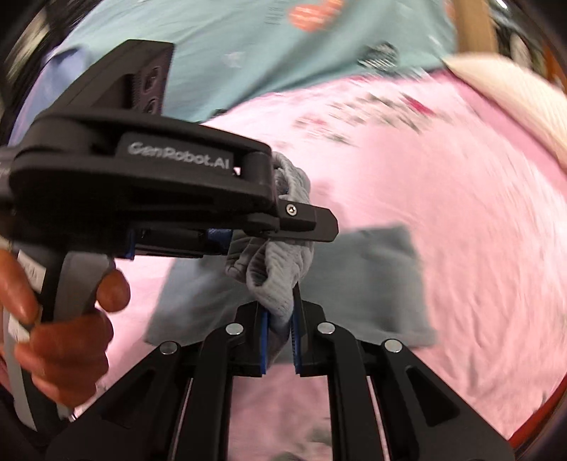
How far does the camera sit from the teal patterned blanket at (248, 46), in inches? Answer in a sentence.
Measured from the camera, the teal patterned blanket at (248, 46) is 16.6 in away.
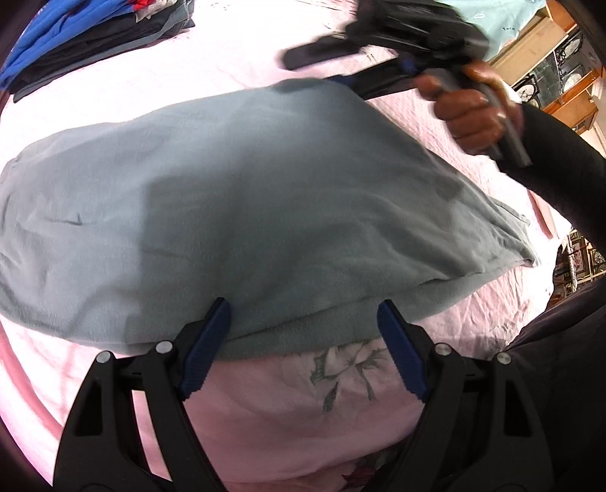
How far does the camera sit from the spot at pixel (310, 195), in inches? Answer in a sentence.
Measured from the camera, the spot at pixel (310, 195) is 5.8 in away.
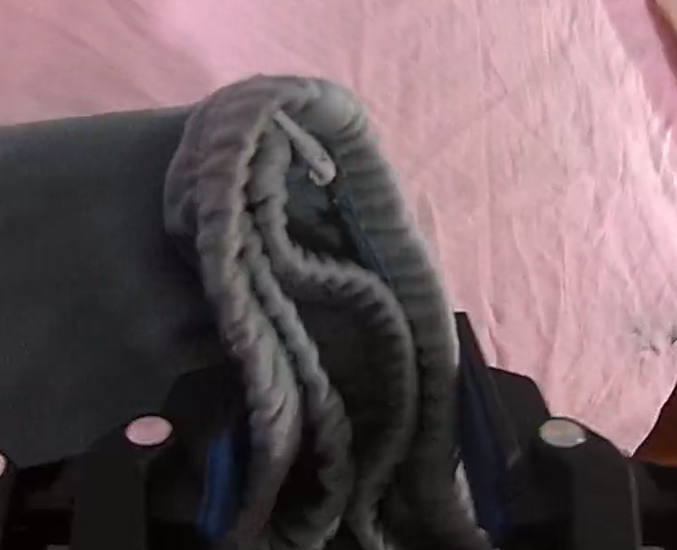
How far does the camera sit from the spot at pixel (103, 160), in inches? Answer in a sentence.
Measured from the camera, the spot at pixel (103, 160) is 5.8 in away.
